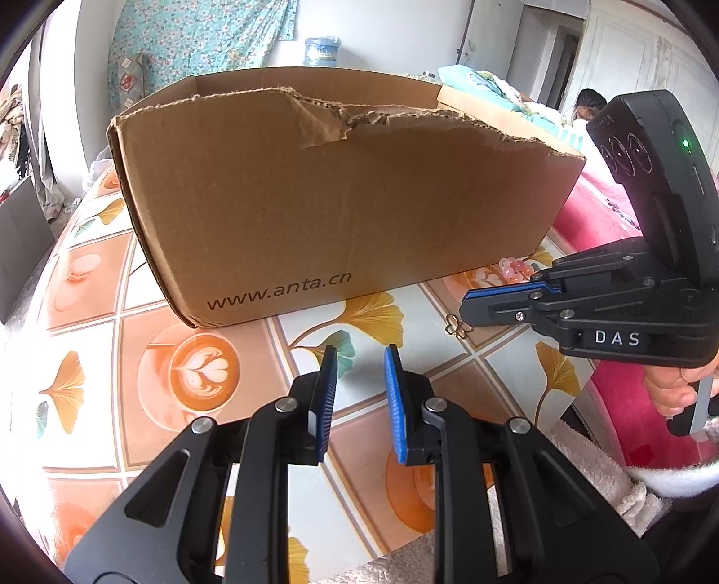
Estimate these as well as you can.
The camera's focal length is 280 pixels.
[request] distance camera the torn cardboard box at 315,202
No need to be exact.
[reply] 10 centimeters or so.
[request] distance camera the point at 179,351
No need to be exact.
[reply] 12 centimeters or so.
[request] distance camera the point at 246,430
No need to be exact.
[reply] 7 centimeters or so.
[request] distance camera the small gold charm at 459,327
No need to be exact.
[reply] 16 centimeters or so.
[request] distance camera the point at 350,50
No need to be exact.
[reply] 156 centimeters or so.
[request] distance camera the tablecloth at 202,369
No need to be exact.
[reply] 12 centimeters or so.
